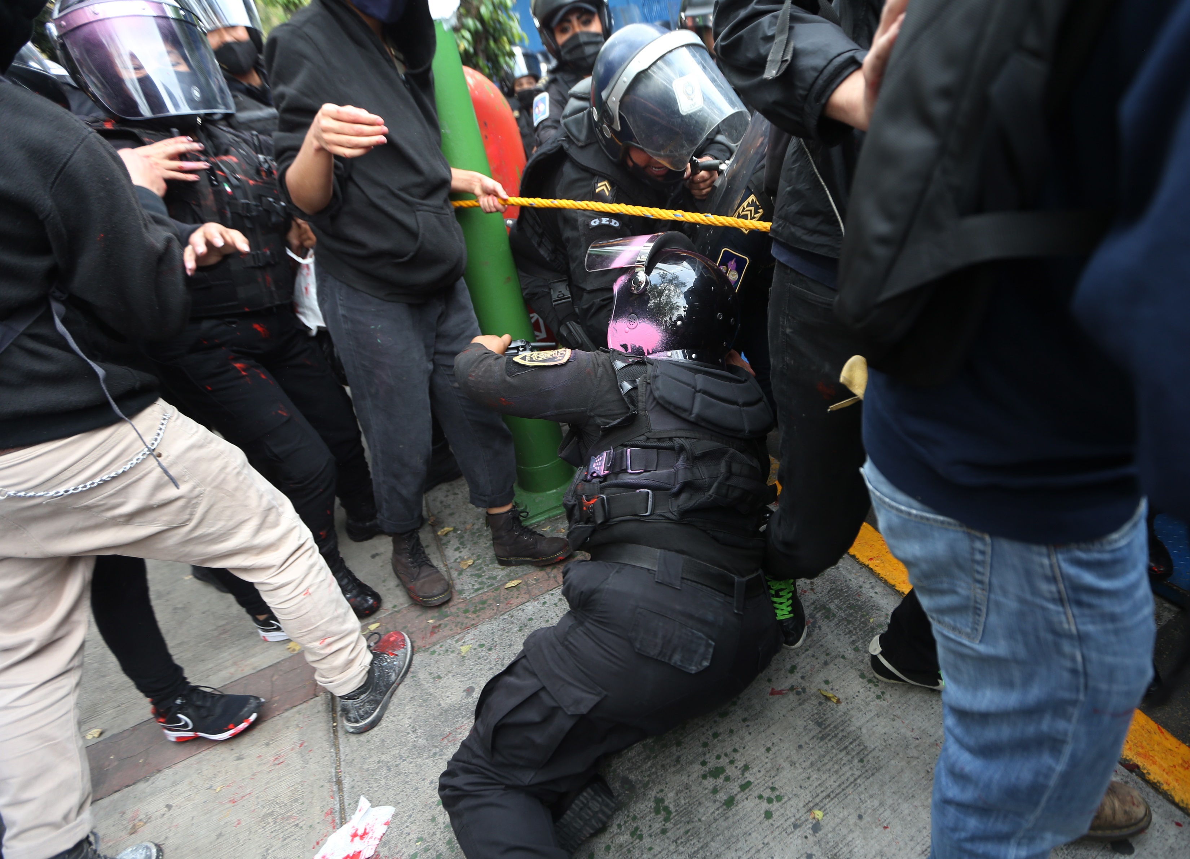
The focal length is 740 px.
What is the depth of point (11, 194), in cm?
106.9
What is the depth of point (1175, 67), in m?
0.549
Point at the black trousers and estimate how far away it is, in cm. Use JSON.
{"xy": [813, 431], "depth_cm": 128.2}
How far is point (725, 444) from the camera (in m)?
1.421
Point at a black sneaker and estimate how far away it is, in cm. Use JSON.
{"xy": [207, 714], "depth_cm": 158.7}
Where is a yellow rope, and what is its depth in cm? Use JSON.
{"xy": [630, 211], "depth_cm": 162.7}
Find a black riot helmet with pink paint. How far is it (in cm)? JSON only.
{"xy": [668, 299], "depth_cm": 157.7}
